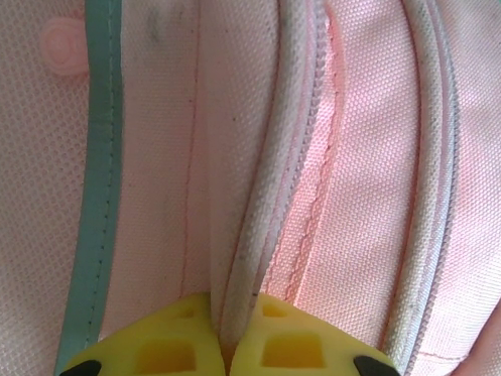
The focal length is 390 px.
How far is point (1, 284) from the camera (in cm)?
10.2
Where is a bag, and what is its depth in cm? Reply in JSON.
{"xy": [328, 138], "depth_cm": 9.7}
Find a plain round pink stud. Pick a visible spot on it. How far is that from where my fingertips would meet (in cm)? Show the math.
Where the fingertips would meet: at (227, 313), depth ≈ 9.4 cm
Plain round pink stud: at (63, 40), depth ≈ 9.5 cm
Forward = object depth - fingertip depth = 9.5 - 9.4 = 0.1 cm
Right of the fingertips ≈ -4.0 cm
Down from the fingertips ≈ -6.6 cm
Straight-line distance = sqrt(forward^2 + right^2 + down^2) = sqrt(0.1^2 + (-4.0)^2 + (-6.6)^2) = 7.7 cm
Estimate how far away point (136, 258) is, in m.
0.101
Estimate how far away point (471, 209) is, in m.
0.103
